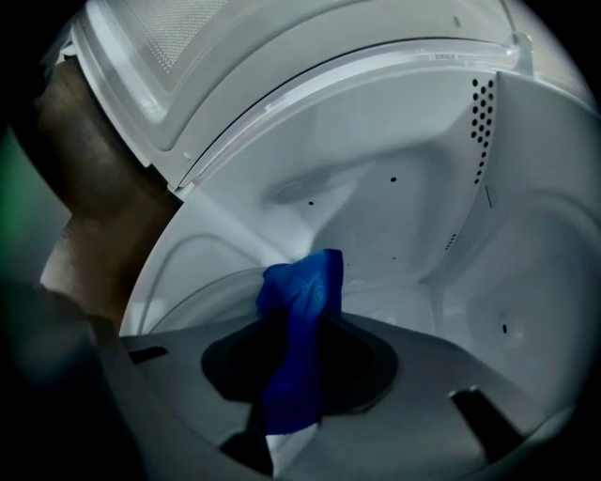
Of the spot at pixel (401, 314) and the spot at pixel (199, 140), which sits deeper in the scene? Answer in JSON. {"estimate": "spot at pixel (401, 314)"}
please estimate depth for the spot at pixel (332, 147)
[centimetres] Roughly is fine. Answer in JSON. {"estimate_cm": 6}
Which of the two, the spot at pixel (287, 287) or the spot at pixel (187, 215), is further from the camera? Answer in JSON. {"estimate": "spot at pixel (287, 287)"}
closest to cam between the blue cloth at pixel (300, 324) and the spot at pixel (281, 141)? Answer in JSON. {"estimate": "spot at pixel (281, 141)"}
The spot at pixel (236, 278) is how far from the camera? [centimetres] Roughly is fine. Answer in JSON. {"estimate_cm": 10}
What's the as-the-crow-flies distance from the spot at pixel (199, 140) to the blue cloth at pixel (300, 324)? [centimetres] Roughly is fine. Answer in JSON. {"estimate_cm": 14}
